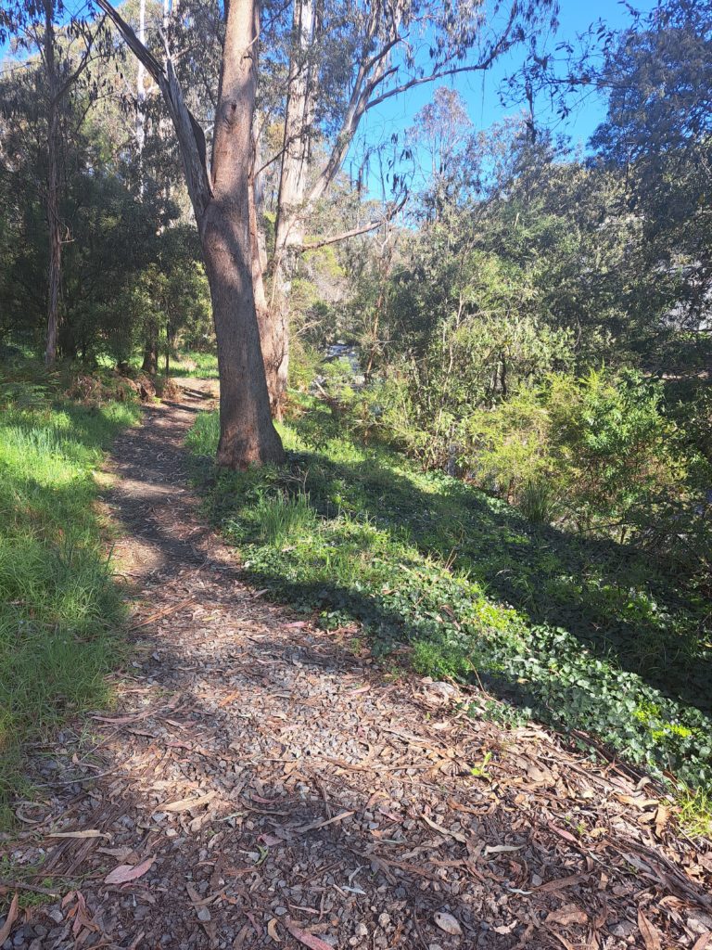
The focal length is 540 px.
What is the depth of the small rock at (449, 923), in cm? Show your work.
Edges: (435, 912), (461, 935)
Actual size ≈ 11.3 cm
Apparent size = √((461 − 435)² + (935 − 912)²) = 35 px
Depth = focal length × actual size / apparent size = 540 × 11.3 / 35 = 174.3 cm
